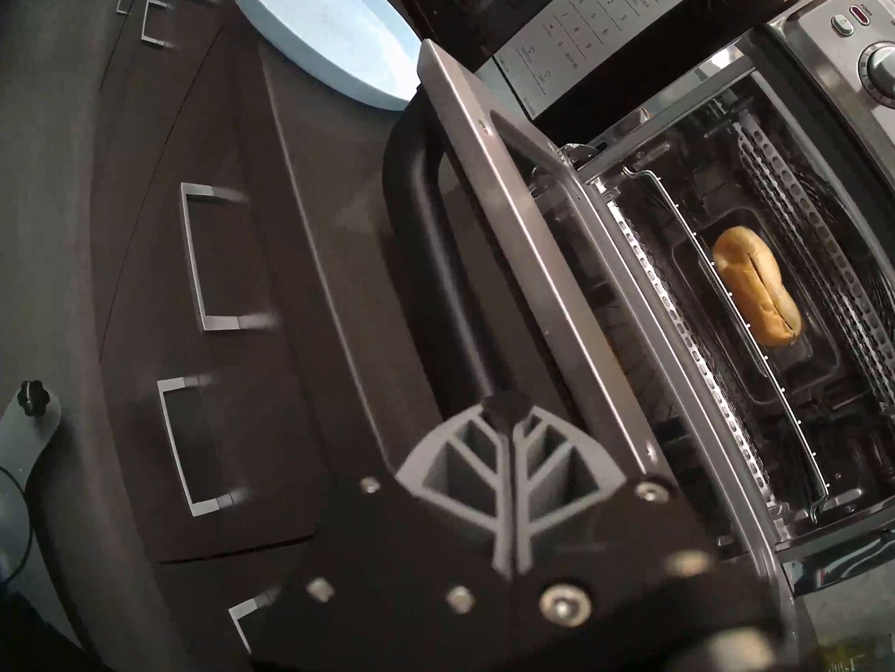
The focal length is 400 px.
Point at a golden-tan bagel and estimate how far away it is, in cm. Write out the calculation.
Location: (746, 265)
Edge pixels: (727, 229), (788, 344)
Apparent size = sqrt((788 - 727)^2 + (344 - 229)^2) = 130 px
True size: about 10.5 cm
Distance = focal length * true size / apparent size = 400 * 10.5 / 130 = 32.3 cm
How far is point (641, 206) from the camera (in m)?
0.324
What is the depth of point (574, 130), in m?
0.356
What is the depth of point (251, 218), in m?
0.211
